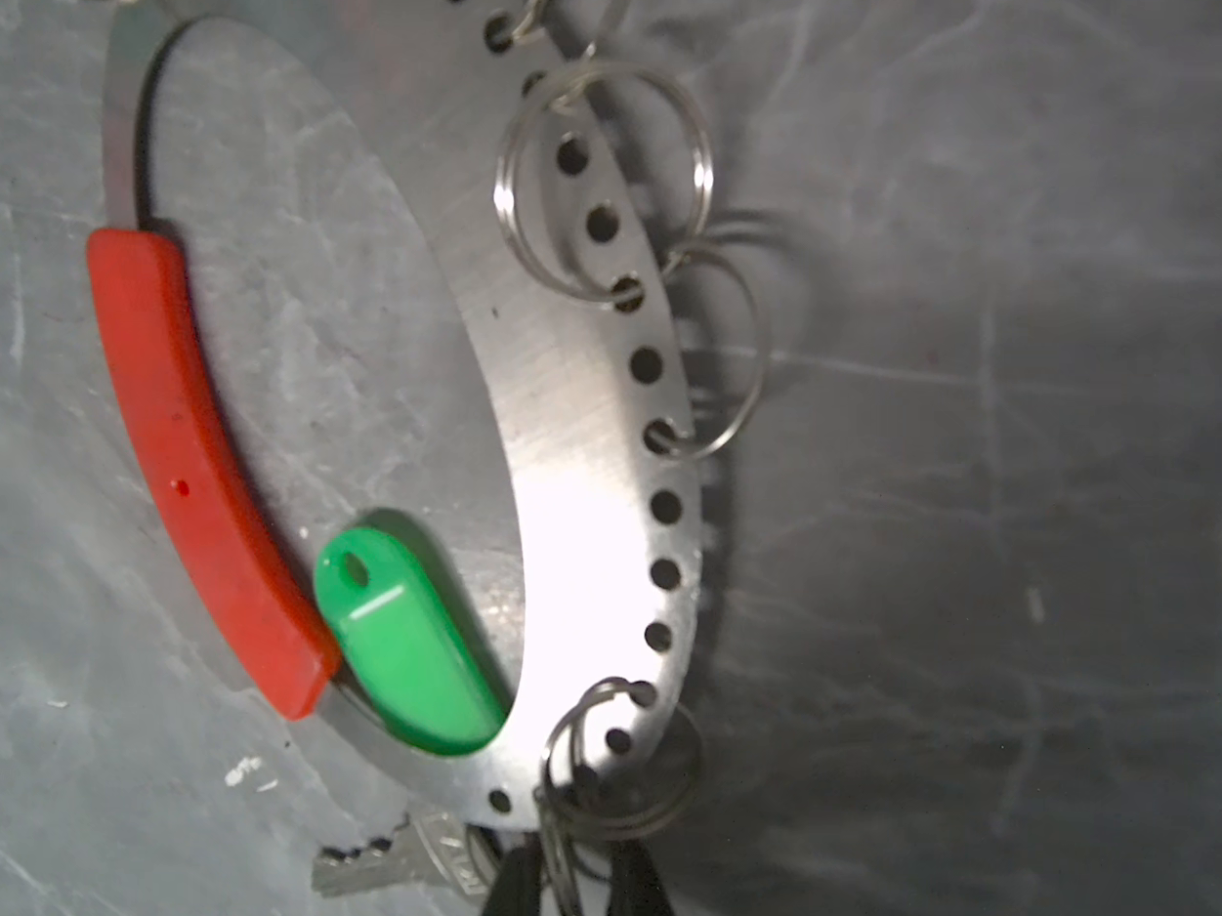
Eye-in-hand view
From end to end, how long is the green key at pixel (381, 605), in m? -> 0.038 m
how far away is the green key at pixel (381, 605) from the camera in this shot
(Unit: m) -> 0.103 m
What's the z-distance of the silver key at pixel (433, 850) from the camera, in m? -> 0.112 m
